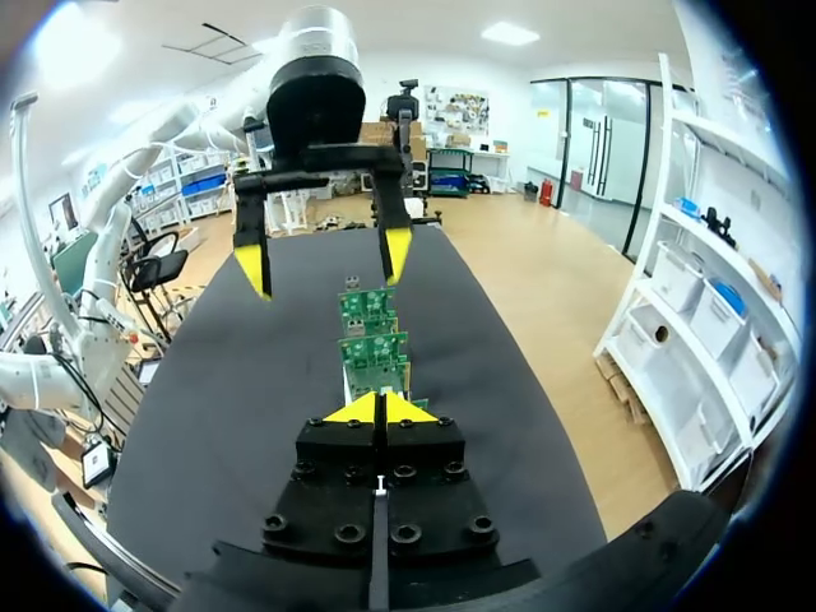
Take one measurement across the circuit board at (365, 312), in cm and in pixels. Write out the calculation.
Real span ≈ 6.3 cm
Opposite edges: (342, 315), (394, 309)
Span in the image = √((394 - 342)² + (315 - 309)²) = 52 px
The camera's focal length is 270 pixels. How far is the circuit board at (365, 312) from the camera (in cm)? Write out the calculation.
Depth = focal length × real span / span in the image = 270 × 6.3 / 52 = 32.7 cm
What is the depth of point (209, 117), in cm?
21.7
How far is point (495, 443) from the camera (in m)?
0.285
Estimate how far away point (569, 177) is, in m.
3.263
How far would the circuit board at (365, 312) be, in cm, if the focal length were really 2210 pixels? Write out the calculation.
Depth = focal length × real span / span in the image = 2210 × 6.3 / 52 = 267.8 cm
